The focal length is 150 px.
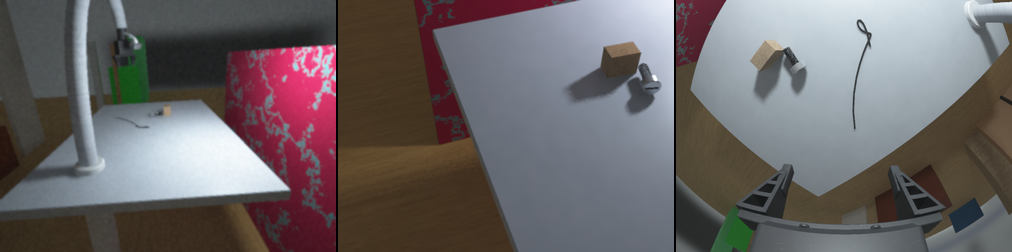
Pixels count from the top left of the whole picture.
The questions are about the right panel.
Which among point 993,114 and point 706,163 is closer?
point 993,114

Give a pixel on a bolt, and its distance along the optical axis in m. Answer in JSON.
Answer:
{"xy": [793, 60], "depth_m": 0.299}

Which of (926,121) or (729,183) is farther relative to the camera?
(729,183)

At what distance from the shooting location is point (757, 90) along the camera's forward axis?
1.174ft

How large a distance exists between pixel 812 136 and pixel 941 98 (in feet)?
1.32

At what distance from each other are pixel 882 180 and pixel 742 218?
4.931 feet

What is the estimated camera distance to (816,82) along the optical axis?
0.35 metres

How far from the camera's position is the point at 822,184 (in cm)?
53.3

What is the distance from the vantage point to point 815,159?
47.1 centimetres

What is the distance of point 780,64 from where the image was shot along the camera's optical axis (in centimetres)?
32.7

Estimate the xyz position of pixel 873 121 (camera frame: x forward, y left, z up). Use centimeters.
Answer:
(40.3, -8.2, 1.2)

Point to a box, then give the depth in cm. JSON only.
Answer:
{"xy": [766, 54], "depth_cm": 26.5}

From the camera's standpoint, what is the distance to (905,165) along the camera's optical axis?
4.251 ft

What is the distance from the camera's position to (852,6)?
26.0cm

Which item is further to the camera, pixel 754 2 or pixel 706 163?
pixel 706 163

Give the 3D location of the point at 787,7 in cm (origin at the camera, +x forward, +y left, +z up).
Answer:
(25.4, 13.2, 29.1)

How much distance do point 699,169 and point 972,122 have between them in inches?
148.35

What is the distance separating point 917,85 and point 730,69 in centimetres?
53.4

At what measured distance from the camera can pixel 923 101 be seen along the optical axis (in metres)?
0.37
